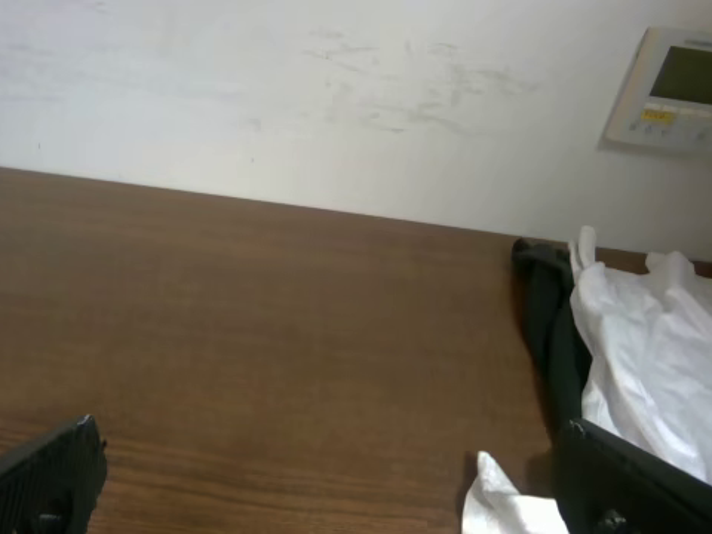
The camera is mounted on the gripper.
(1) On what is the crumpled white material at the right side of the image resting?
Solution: The crumpled white material is resting on a brown wood-grain surface.
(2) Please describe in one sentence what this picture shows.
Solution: The picture shows a brown wood-grain surface against a scuffed white wall, with crumpled white and dark material at the right, a wall-mounted device with a screen at the upper right, and black gripper fingers at the lower corners.
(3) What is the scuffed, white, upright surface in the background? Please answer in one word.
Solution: Wall
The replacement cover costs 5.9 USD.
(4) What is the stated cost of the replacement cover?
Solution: 5.9 USD
(5) So how far away from us is the point near x=691, y=86 in this picture?
Solution: 573 mm
